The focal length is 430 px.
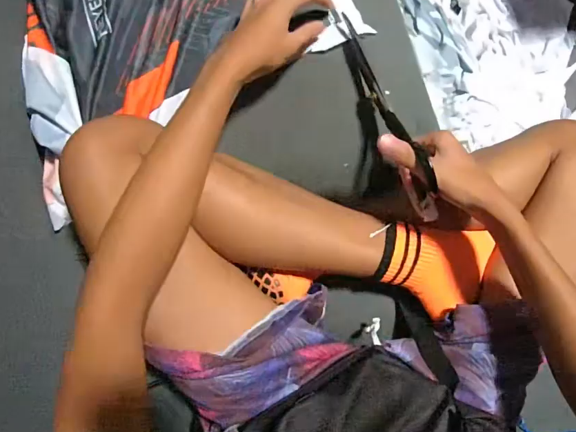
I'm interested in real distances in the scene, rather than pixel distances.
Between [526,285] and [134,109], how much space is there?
46.6cm

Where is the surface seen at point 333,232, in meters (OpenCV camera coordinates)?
(0.045, 0.016, 0.418)

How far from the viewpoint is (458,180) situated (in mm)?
356

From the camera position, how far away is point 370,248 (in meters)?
0.427

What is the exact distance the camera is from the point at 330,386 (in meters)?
0.392

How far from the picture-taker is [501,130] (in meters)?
0.762

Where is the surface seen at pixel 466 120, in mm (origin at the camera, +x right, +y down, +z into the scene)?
(349, -191, 769)

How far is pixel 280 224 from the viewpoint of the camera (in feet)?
1.322

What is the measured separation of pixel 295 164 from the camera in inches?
19.07

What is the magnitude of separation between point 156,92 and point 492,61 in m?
0.684

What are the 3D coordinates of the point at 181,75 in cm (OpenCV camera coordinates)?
(-12.9, -16.6, 47.5)

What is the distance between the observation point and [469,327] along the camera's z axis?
1.334 feet

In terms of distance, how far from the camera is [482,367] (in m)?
0.399

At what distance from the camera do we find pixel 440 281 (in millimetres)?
433

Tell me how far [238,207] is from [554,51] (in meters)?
0.848
